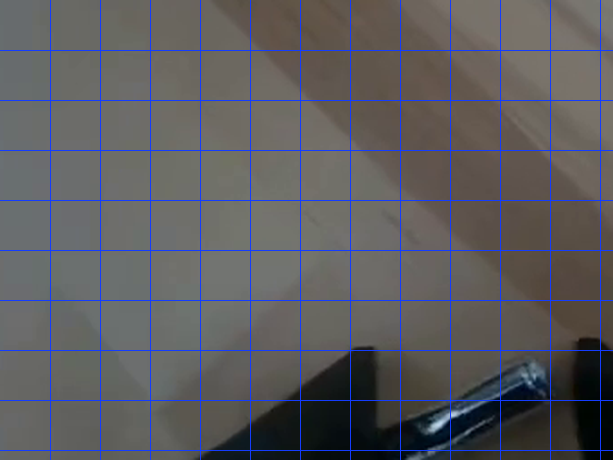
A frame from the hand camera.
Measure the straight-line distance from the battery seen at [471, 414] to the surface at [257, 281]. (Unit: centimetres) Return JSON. {"estimate_cm": 4.6}
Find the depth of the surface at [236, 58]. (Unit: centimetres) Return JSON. {"estimate_cm": 12.1}
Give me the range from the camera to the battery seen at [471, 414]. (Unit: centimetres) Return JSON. {"estimate_cm": 9.4}
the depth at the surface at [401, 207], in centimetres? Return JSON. {"estimate_cm": 10.7}
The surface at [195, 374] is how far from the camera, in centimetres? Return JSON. {"estimate_cm": 11.4}
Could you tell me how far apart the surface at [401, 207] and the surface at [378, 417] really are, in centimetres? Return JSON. {"estimate_cm": 3.8}
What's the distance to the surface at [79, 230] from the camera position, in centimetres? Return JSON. {"estimate_cm": 12.6}
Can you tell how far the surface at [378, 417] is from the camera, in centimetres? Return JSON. {"estimate_cm": 10.2}
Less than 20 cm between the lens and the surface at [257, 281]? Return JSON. {"estimate": true}
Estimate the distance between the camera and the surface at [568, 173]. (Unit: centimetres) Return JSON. {"estimate_cm": 9.8}
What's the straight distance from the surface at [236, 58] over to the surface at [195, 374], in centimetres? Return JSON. {"estimate_cm": 6.2}
